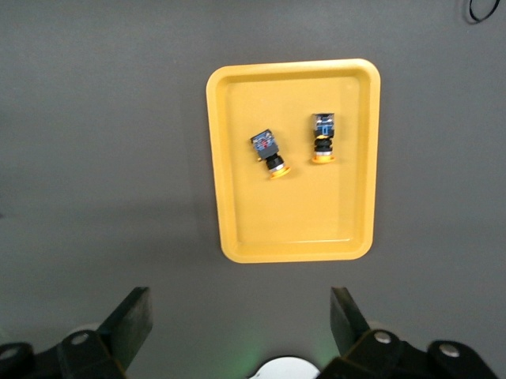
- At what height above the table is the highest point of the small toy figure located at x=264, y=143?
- About 3.6 cm
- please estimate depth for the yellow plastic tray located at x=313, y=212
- About 54.9 cm
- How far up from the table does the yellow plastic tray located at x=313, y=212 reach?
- About 3.0 cm
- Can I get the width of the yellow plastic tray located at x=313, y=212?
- About 26.5 cm
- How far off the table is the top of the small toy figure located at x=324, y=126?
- About 4.3 cm
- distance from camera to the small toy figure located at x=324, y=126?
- About 46.7 cm
